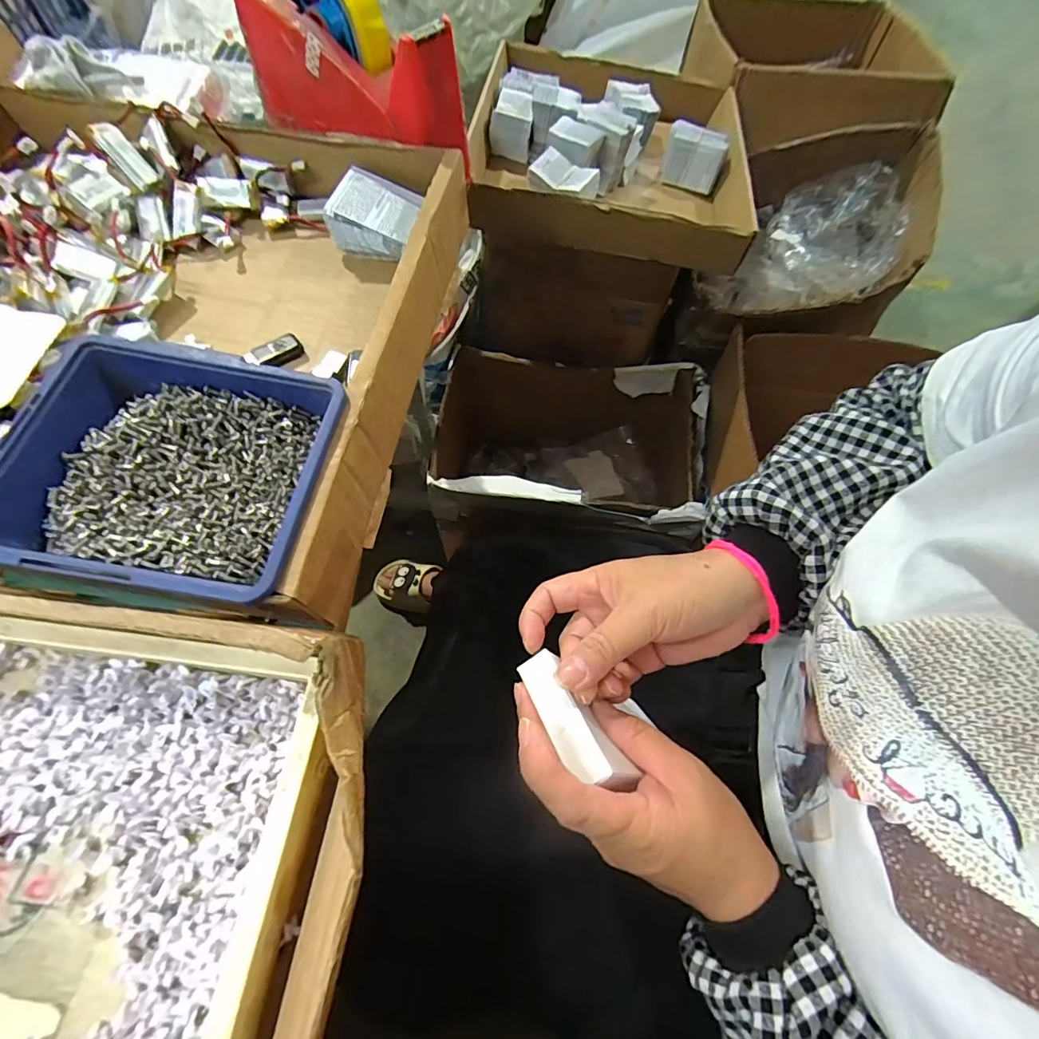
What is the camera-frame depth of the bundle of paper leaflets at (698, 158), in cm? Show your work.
Edges: (704, 127), (683, 190)
True size parallel to the image plane ≈ 9.6 cm
Apparent size = √((704 − 683)² + (190 − 127)²) = 66 px
Focal length ≈ 480 px
Distance from the camera = focal length × true size / apparent size = 480 × 9.6 / 66 = 69.8 cm
